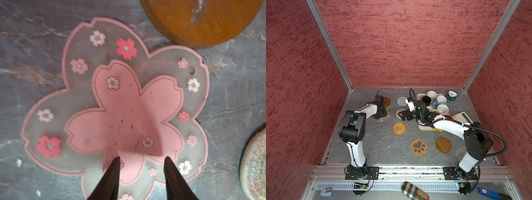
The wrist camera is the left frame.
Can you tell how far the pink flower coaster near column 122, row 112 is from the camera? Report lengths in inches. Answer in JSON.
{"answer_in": 3.7}
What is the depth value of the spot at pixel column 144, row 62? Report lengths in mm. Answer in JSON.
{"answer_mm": 91}
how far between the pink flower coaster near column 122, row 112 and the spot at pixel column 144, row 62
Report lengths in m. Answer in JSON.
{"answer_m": 0.042}
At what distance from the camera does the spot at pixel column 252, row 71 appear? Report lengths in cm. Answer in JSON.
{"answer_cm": 10.1}
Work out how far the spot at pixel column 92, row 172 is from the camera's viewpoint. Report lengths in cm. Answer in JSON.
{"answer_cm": 10.1}
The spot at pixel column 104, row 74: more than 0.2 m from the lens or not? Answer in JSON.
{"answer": false}
